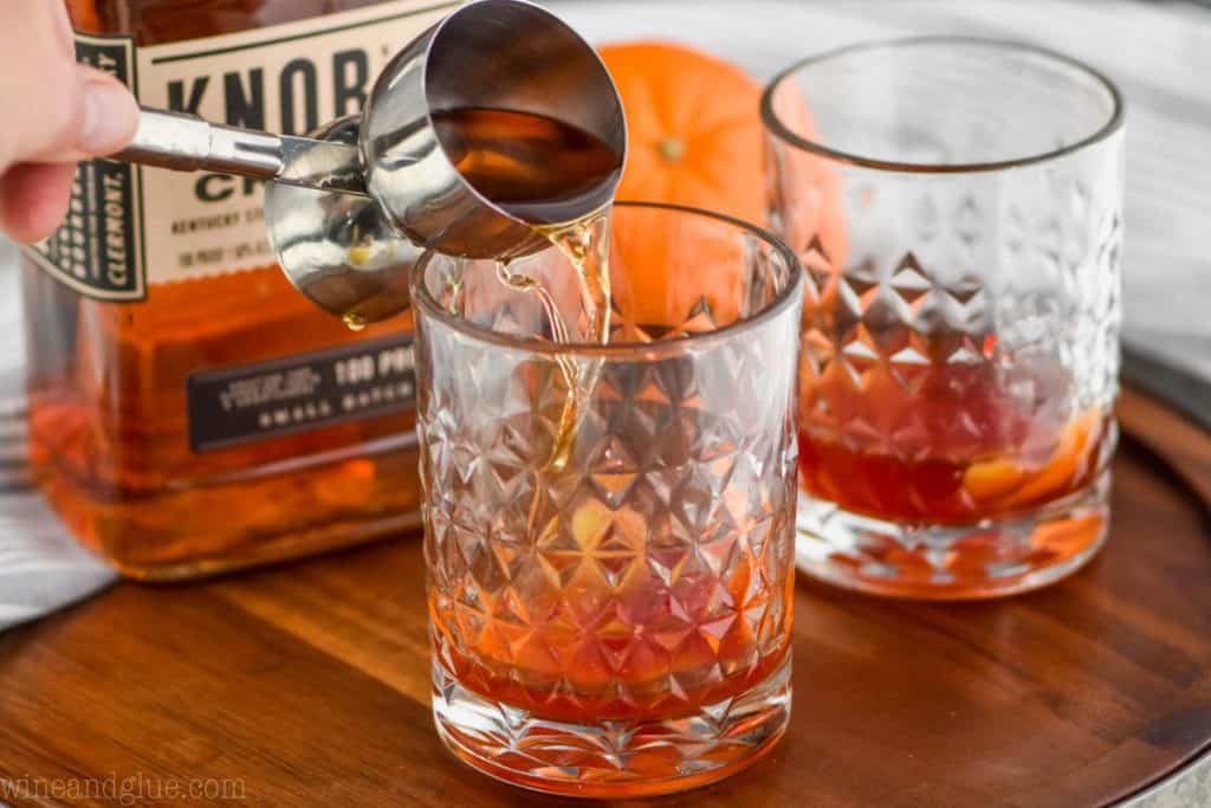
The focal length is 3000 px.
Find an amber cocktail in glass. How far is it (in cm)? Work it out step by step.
Location: (612, 509)
Endpoints: (597, 795), (626, 204)
Apparent size = √((626 - 597)² + (795 - 204)²) = 592 px
True size ≈ 12.5 cm
Distance = focal length · true size / apparent size = 3000 · 12.5 / 592 = 63.3 cm
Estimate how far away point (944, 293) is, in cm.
72.1
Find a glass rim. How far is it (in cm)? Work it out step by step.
Location: (633, 349)
Endpoints: (429, 316), (803, 284)
Apparent size = √((803 - 429)² + (316 - 284)²) = 375 px
True size ≈ 7.7 cm
Distance = focal length · true size / apparent size = 3000 · 7.7 / 375 = 61.6 cm
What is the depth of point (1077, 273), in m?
0.723
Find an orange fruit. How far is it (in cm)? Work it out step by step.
Location: (693, 170)
Endpoints: (693, 50), (693, 329)
Apparent size = 329 - 50 = 279 px
True size ≈ 7.4 cm
Distance = focal length · true size / apparent size = 3000 · 7.4 / 279 = 79.6 cm
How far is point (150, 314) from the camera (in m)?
0.721
